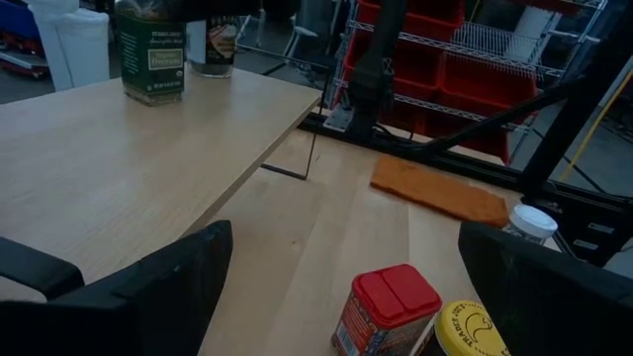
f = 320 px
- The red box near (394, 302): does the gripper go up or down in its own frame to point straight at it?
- Down.
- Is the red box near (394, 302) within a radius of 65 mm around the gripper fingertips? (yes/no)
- No.
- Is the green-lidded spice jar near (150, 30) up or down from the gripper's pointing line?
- Up.
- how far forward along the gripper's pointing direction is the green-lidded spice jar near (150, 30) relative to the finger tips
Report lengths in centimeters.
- 19 cm.
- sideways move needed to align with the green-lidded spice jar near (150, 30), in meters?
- 0.15 m to the left.
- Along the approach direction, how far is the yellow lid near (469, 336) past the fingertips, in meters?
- 0.05 m.
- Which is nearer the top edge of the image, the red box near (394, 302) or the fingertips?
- The fingertips.
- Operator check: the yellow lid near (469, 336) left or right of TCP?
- Right.
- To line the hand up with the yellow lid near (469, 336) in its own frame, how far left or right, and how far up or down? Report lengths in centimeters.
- 8 cm to the right, 10 cm down.
